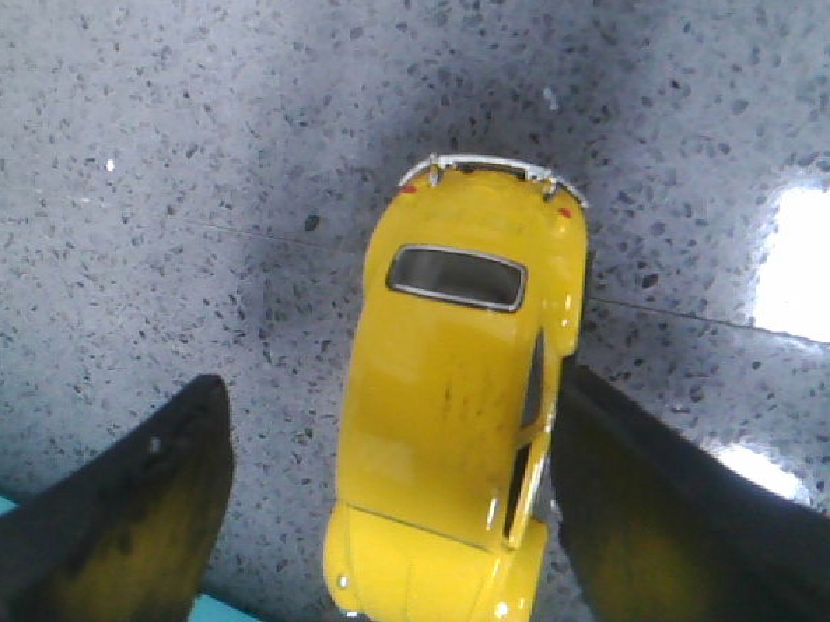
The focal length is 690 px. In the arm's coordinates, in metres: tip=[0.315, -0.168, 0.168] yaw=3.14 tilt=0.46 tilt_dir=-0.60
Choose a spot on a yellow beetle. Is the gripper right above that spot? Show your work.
Yellow beetle: at (458, 399)
Spot straight below the gripper: (400, 438)
Gap right in the image ≈ 0.010 m
Gap up in the image ≈ 0.008 m
Image right, in the arm's axes = (cos(yaw), sin(yaw)) = (cos(3.14), sin(3.14)) = (-1.000, 0.002)
Image up, in the arm's axes = (-sin(yaw), cos(yaw)) = (-0.002, -1.000)
Move = gap right × image right + gap up × image up = 0.010 × (-1.000, 0.002) + 0.008 × (-0.002, -1.000) = (-0.010, -0.008) m
Target = tip + move = (0.315, -0.168) + (-0.010, -0.008) = (0.305, -0.176) m
Distance to move = √((-0.010)² + (-0.008)²) = 0.013 m
Lined up (within 0.02 m)? 0.013 < 0.02, so yes
